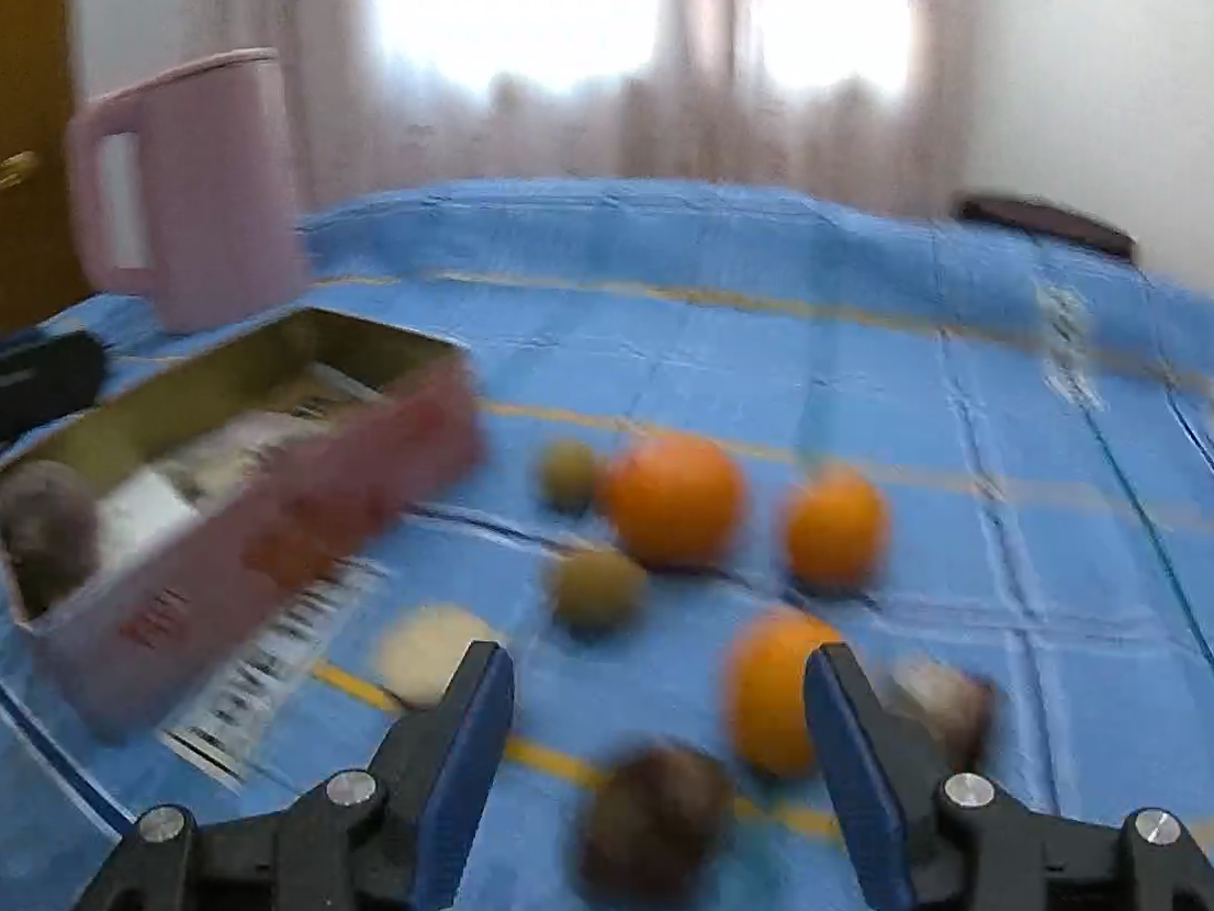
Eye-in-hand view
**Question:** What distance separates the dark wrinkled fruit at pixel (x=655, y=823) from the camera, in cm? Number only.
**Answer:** 12.0

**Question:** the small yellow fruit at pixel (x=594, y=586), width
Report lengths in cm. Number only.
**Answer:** 2.7

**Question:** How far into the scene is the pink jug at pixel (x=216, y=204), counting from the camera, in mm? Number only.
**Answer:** 398

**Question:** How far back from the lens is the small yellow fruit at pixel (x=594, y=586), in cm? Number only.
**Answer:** 19.3

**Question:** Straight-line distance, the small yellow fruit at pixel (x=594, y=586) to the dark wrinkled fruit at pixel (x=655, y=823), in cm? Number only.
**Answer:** 8.3

